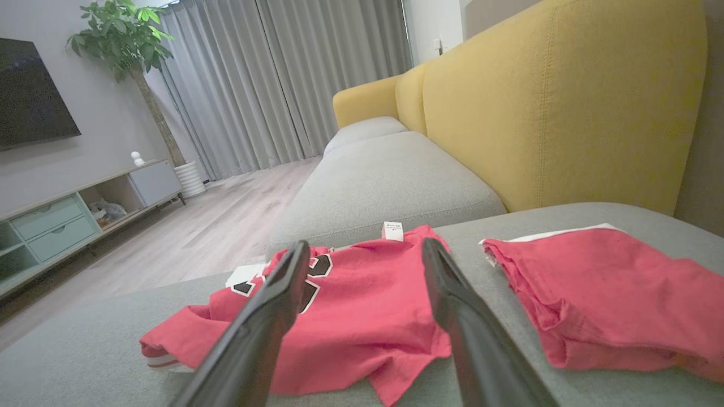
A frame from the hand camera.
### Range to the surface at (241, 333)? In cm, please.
Depth: 7.0 centimetres.

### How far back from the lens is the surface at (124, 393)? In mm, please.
About 265 millimetres from the camera.

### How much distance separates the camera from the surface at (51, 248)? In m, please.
Around 1.612 metres.

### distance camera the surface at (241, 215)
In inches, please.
Estimated at 80.3 inches.

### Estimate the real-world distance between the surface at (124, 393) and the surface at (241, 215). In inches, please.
Around 74.9 inches.

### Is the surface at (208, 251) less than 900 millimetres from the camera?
no

